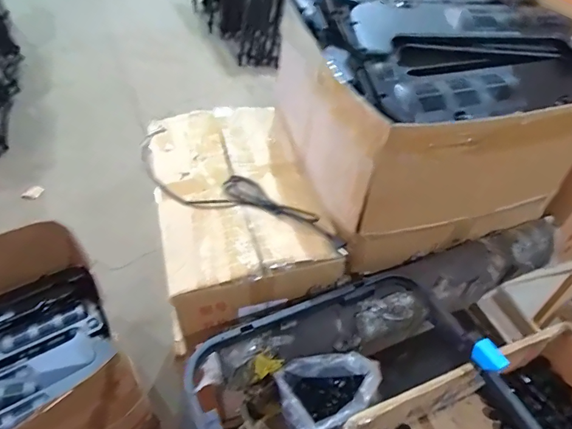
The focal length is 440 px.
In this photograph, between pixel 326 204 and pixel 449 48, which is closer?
pixel 449 48

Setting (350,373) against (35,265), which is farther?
(35,265)

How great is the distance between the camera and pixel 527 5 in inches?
35.25

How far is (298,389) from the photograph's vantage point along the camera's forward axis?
90.7 cm

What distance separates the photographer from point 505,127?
76.0 cm

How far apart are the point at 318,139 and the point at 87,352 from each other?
37.87 inches

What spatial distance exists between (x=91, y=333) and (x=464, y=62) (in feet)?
4.241

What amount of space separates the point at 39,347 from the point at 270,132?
3.137ft

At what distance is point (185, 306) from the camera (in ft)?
2.717

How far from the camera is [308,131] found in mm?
1010

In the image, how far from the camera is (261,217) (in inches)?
36.38

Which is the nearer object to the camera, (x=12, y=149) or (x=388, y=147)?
(x=388, y=147)

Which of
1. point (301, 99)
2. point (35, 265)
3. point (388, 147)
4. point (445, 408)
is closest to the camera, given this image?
point (388, 147)

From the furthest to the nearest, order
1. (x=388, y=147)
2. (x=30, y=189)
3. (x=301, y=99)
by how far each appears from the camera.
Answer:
(x=30, y=189)
(x=301, y=99)
(x=388, y=147)

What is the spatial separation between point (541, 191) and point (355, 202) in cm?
46.7

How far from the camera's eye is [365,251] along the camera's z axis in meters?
0.922

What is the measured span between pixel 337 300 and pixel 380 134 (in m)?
0.324

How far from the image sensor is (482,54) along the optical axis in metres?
0.835

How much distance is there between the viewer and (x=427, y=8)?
86.2cm

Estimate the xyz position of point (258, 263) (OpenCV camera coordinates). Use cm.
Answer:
(-5.2, 9.2, 84.2)

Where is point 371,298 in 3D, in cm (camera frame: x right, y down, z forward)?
(17.1, 16.8, 88.0)

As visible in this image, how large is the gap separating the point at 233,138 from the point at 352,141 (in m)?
0.344

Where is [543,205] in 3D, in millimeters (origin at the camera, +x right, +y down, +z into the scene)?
(608, -21, 1019)
